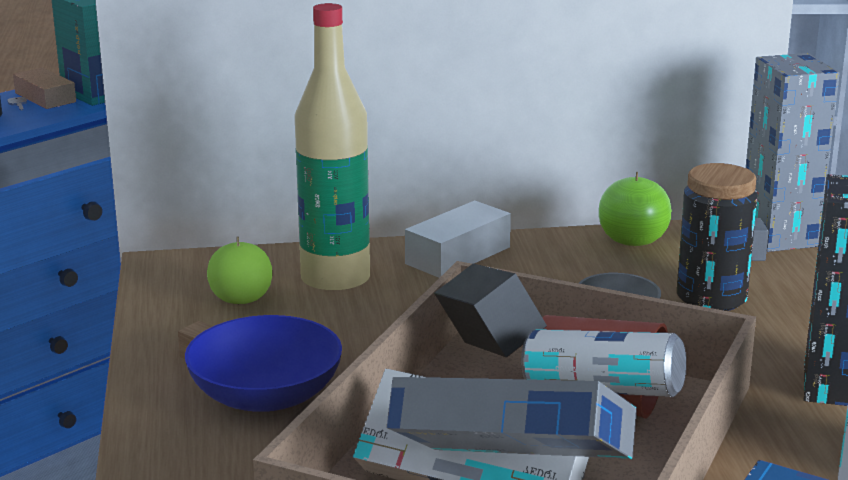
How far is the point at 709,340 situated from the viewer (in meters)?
1.371

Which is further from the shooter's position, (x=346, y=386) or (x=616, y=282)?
(x=616, y=282)

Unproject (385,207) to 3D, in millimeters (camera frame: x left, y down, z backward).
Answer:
(47, -40, -1782)

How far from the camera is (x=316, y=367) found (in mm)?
1391

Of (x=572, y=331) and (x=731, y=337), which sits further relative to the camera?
(x=731, y=337)

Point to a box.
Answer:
[791, 145]

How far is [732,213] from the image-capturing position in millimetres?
1474

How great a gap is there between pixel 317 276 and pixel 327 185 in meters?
0.108

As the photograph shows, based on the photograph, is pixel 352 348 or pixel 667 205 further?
pixel 667 205

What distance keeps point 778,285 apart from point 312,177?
1.690ft

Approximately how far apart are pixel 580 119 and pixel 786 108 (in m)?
0.271

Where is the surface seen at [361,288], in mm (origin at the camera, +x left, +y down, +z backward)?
(67, 52, -1578)

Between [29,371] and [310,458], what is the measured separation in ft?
3.824

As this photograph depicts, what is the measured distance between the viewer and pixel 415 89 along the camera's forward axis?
172.7 cm

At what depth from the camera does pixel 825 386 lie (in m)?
1.346

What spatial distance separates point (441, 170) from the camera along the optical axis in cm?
177.3

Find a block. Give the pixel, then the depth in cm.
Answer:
(457, 237), 160.1 cm

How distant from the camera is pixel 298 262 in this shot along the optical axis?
5.378 feet

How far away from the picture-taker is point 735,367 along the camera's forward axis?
50.94 inches
